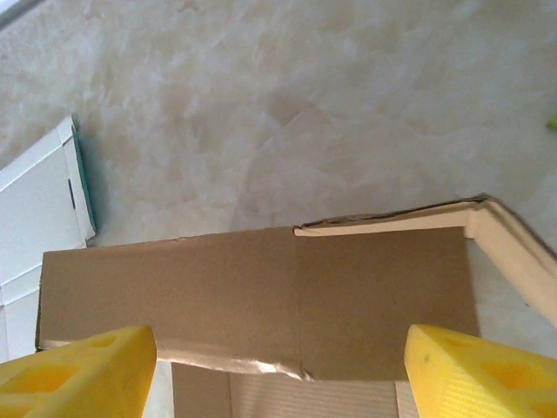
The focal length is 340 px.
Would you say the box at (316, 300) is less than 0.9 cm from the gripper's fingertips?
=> No.
